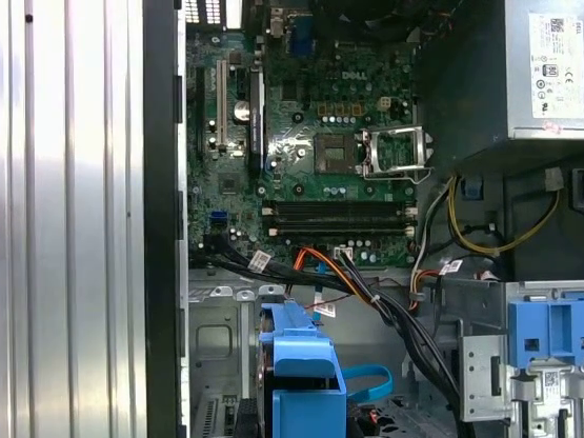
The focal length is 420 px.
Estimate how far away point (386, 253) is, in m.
0.439
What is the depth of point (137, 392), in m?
0.433
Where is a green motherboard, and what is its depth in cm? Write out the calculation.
Position in the image: (281, 200)
Opposite edges: (294, 256), (305, 46)
Apparent size = sqrt((305 - 294)^2 + (256 - 46)^2) = 210 px
Physical size: about 21.7 cm
Depth = focal length * physical size / apparent size = 420 * 21.7 / 210 = 43.4 cm
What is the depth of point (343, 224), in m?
0.425
